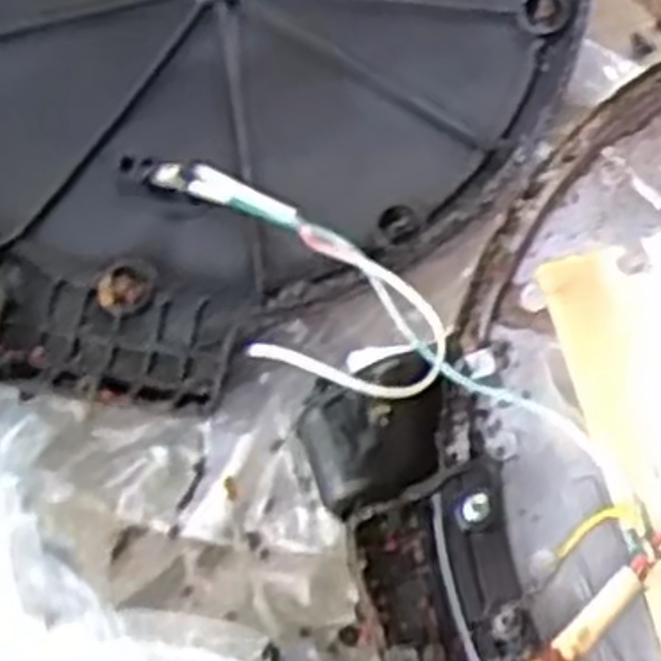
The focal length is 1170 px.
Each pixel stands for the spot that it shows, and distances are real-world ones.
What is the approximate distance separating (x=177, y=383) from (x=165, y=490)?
0.040 meters

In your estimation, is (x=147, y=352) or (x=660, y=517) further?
(x=147, y=352)

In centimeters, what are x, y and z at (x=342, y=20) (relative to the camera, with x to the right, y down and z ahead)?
(0.5, -13.1, 48.8)

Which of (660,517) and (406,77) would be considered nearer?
(660,517)

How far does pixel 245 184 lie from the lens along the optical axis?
46.8 cm

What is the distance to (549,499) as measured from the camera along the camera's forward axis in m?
0.384

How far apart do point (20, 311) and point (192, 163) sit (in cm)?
8.8

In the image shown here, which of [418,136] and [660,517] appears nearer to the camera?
[660,517]

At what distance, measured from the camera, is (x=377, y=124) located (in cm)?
47.5

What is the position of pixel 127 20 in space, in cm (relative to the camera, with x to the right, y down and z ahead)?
(-8.6, -13.3, 50.4)

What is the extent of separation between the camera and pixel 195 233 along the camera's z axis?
18.74 inches

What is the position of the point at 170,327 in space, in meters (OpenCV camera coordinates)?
(-0.061, -0.002, 0.464)

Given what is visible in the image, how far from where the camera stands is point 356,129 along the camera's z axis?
1.566ft

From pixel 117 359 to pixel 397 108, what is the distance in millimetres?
149

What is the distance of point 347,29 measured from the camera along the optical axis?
0.487 metres

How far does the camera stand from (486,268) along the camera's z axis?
0.399 m

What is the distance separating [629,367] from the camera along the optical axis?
377mm

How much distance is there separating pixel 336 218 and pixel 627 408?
153mm

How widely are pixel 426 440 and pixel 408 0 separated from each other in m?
0.206

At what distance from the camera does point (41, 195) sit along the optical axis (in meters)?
0.484

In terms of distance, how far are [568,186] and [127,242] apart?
0.590 ft
